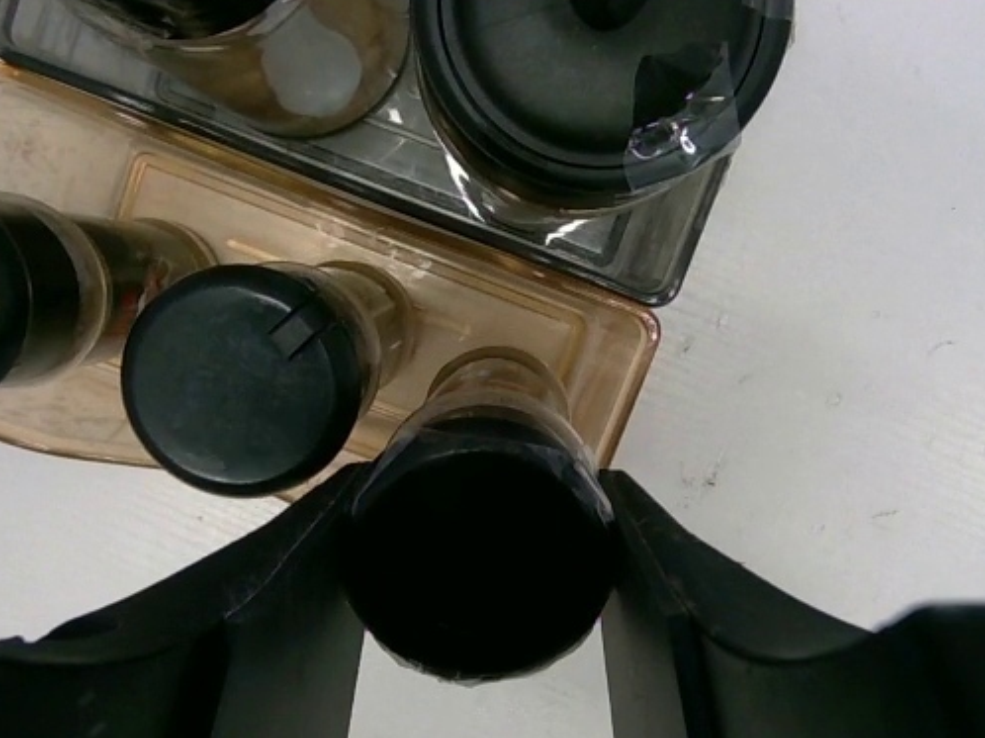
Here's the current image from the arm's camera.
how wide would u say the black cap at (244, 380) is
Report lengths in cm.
4.1 cm
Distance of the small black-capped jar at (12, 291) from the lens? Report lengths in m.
0.131 m
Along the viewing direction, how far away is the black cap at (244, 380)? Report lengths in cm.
13.0 cm
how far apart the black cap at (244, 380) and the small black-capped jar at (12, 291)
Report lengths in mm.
43 mm
